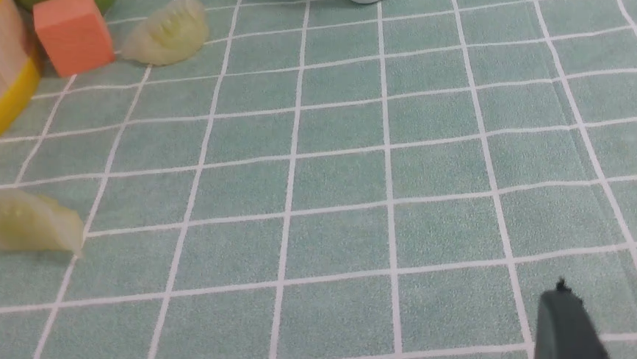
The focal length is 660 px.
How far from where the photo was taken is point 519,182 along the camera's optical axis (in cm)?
30.3

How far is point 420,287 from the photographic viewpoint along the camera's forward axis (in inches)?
10.63

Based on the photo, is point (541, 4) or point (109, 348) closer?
point (109, 348)

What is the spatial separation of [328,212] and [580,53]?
17.6 centimetres

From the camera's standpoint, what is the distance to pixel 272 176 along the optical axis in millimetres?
336

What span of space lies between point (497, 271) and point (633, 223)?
0.063 meters

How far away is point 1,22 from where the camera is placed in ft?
1.292

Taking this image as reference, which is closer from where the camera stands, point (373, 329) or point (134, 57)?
point (373, 329)

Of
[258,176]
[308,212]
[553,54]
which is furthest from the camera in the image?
[553,54]

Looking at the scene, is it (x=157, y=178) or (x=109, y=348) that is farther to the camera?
(x=157, y=178)

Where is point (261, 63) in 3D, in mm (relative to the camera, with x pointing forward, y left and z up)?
(415, 35, 71)

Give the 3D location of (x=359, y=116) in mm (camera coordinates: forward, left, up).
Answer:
(359, -22, 34)

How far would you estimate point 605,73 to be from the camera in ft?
1.148

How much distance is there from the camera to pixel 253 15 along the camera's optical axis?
1.508 ft

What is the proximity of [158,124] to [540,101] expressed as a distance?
0.691 feet

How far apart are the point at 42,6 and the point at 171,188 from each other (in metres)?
0.174

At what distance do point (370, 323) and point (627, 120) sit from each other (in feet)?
0.553

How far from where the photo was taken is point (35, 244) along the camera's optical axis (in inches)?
12.64

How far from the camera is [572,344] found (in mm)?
91

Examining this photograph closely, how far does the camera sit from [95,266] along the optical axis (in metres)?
0.312

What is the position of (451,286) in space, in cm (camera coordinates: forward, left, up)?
(26.7, -5.4, -4.3)

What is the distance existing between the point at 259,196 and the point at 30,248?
108mm

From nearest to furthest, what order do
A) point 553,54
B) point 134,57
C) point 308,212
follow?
1. point 308,212
2. point 553,54
3. point 134,57
